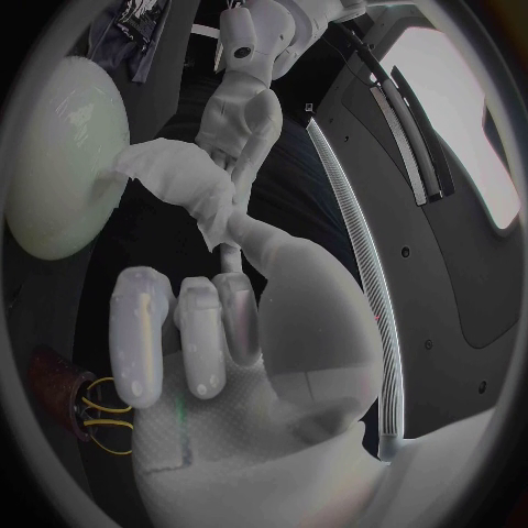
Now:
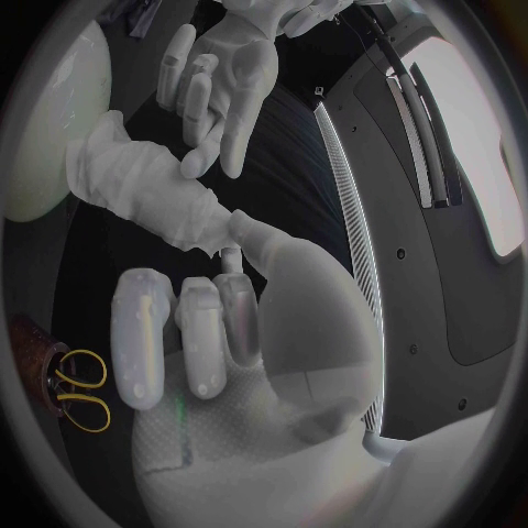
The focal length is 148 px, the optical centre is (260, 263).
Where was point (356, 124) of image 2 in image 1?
[348, 134]
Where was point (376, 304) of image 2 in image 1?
[387, 306]
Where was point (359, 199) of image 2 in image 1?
[359, 207]
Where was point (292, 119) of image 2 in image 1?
[286, 139]
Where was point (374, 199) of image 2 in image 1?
[373, 204]
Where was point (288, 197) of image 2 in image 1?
[290, 216]
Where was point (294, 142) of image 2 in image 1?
[290, 162]
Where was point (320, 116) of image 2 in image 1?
[312, 131]
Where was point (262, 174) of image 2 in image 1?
[263, 198]
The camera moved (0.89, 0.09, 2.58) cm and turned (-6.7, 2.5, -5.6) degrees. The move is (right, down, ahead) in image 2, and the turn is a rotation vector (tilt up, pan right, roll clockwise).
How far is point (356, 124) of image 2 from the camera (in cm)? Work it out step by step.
Same point in image 1: (348, 134)
Lens distortion: too large to triangulate
Estimated depth ≈ 135.9 cm
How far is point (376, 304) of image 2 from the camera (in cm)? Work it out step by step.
Same point in image 1: (387, 306)
Lens distortion: too large to triangulate
Estimated depth ≈ 110.5 cm
